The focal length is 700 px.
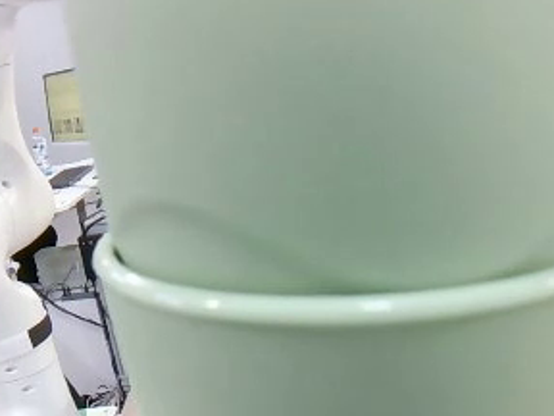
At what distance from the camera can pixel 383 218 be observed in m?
0.063

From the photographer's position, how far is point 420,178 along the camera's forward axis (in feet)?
0.204

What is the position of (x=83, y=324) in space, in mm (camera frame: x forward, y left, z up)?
(2338, 684, -395)

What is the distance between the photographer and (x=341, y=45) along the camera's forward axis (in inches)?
2.34

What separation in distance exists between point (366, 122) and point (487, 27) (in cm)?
1.4

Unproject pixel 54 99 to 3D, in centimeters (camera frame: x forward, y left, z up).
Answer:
(322.5, 108.0, 54.2)

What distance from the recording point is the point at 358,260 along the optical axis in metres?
0.064

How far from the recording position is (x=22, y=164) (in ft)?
2.696

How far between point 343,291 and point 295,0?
0.027 m

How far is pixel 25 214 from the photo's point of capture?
0.826 metres

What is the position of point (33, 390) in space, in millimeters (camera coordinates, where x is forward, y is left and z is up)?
(829, 317, -225)

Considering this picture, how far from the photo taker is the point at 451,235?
2.50 inches

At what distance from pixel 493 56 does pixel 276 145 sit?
0.071ft

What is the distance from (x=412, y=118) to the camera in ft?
0.200

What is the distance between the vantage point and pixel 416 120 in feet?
0.199

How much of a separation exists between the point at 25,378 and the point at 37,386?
0.065 ft

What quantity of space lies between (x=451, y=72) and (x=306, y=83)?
1.3 centimetres
